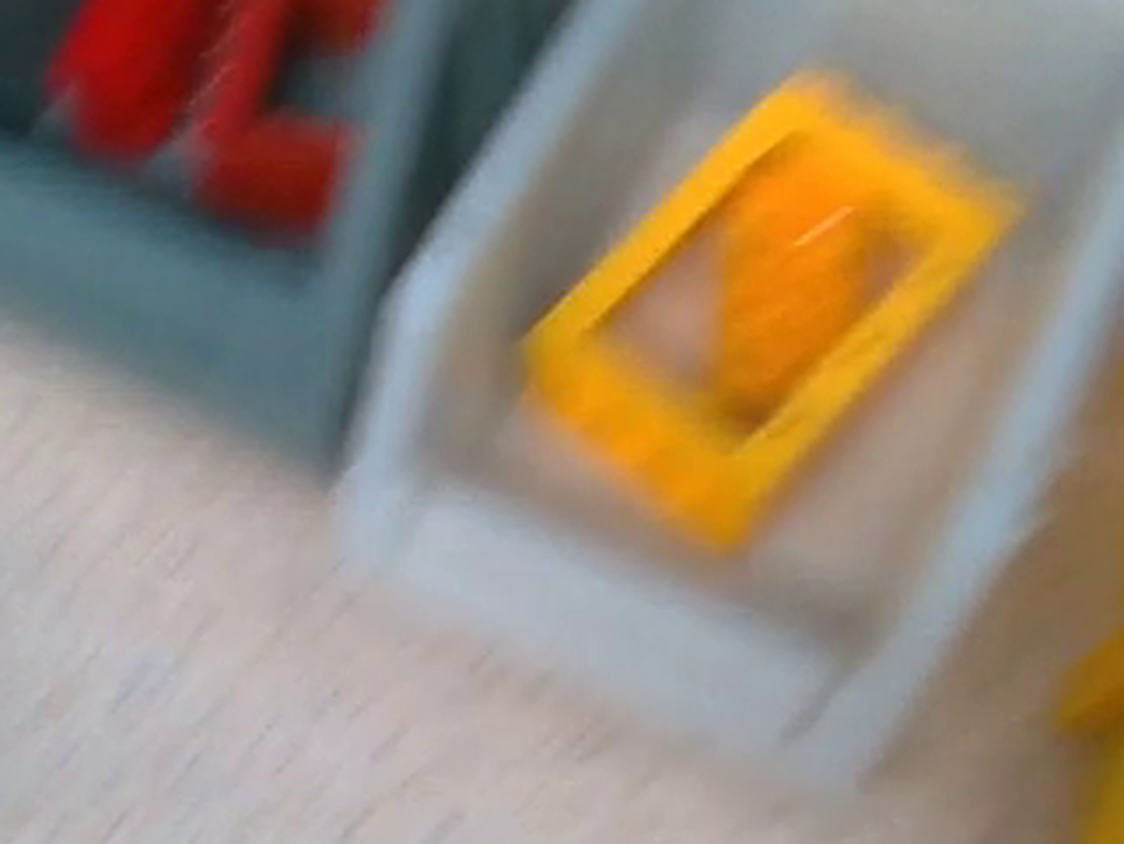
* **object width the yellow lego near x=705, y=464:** 6.4 cm
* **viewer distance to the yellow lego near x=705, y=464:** 29.7 cm
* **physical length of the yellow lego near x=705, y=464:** 10.3 cm
